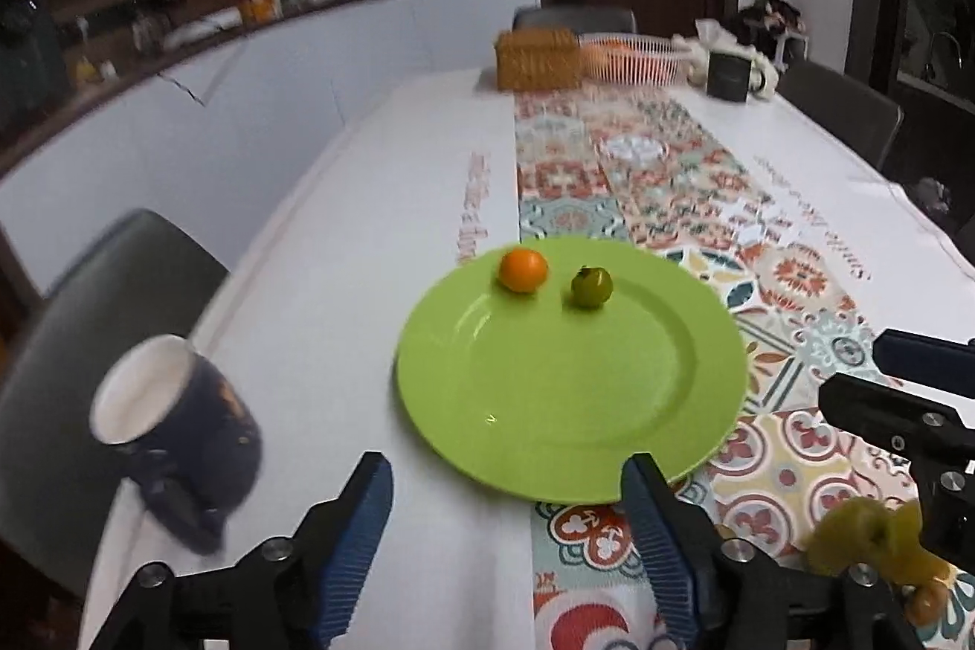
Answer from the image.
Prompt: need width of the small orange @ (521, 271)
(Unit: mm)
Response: The small orange @ (521, 271): about 35 millimeters.

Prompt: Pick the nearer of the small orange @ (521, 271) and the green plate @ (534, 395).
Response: Pretty sure it's the green plate.

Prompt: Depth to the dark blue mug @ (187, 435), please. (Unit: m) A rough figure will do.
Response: Somewhere near 0.19 meters.

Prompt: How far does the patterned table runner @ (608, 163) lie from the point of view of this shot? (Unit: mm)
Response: Roughly 503 millimeters from the viewpoint.

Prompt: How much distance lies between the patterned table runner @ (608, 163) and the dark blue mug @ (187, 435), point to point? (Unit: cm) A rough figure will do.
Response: Roughly 50 centimeters.

